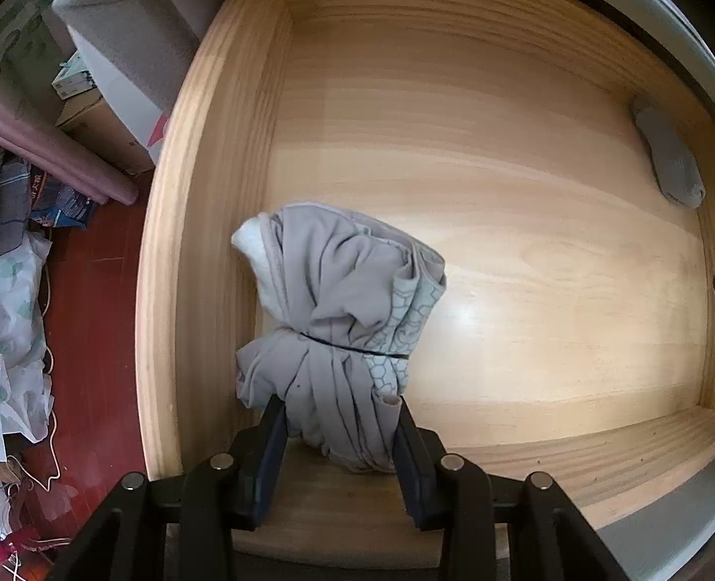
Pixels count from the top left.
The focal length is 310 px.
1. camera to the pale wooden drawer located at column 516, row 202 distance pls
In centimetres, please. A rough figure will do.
Around 15 centimetres.
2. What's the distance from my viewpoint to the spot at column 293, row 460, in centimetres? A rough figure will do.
Estimated at 11 centimetres.
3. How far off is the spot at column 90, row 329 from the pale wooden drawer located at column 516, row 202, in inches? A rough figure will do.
They're about 29 inches apart.
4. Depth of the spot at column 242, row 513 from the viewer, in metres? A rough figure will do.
It's about 0.06 metres away.
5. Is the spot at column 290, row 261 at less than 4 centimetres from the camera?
no
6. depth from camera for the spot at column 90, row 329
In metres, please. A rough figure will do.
The depth is 0.47 metres.
